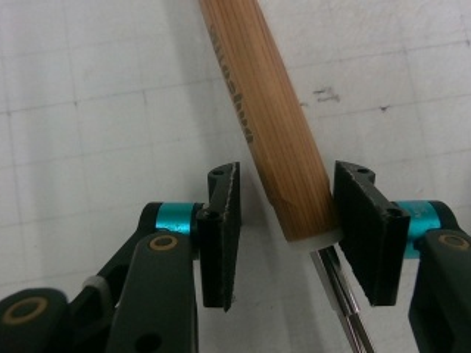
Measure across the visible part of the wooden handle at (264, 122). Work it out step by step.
Physical size ≈ 1.7 cm
Endpoints: (244, 130), (300, 109)
Apparent size = sqrt((300 - 244)^2 + (130 - 109)^2) = 60 px
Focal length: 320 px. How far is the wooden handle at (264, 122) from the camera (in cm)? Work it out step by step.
Distance = focal length * physical size / apparent size = 320 * 1.7 / 60 = 9.1 cm
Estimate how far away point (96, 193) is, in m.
0.108
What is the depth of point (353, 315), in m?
0.082
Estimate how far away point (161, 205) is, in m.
0.081
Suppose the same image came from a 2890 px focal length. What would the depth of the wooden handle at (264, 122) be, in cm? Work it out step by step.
Distance = focal length * physical size / apparent size = 2890 * 1.7 / 60 = 81.9 cm
